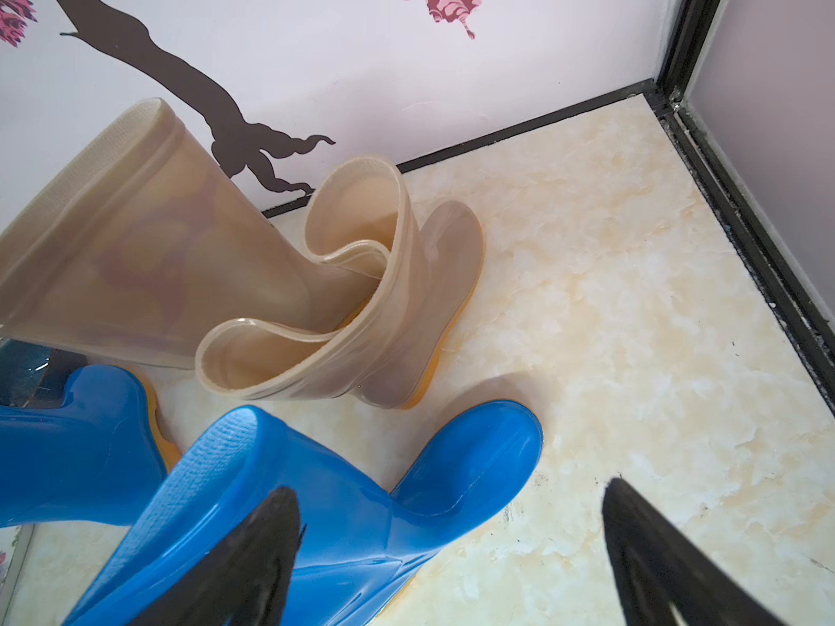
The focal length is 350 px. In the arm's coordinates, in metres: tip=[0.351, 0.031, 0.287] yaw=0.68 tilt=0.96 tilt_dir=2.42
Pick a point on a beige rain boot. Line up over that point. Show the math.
Beige rain boot: pixel (139, 254)
Where the gripper would land: (522, 499)
Gap right in the picture ≈ -0.234 m
Gap up in the picture ≈ 0.139 m
Picture right, in the arm's axes = (cos(yaw), sin(yaw)) = (cos(0.68), sin(0.68)) = (0.778, 0.629)
Picture up, in the arm's axes = (-sin(yaw), cos(yaw)) = (-0.629, 0.778)
Move = gap right * picture right + gap up * picture up = -0.234 * (0.778, 0.629) + 0.139 * (-0.629, 0.778) = (-0.269, -0.039) m
Goal = tip + move = (0.351, 0.031) + (-0.269, -0.039) = (0.082, -0.008) m
Length of the move = sqrt((-0.269)^2 + (-0.039)^2) = 0.272 m
Lined up before moving (within 0.02 m)? 0.272 >= 0.02, so no
